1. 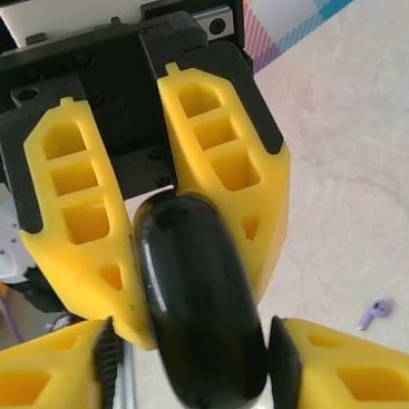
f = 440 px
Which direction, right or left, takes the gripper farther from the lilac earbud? left
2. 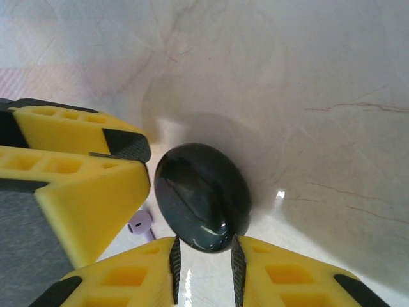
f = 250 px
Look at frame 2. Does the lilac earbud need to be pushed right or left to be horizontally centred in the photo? right
